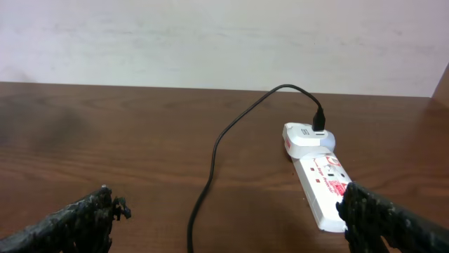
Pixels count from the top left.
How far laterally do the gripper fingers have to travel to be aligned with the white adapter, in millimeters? That's 139 millimeters right.
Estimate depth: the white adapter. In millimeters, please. About 308 millimeters from the camera.
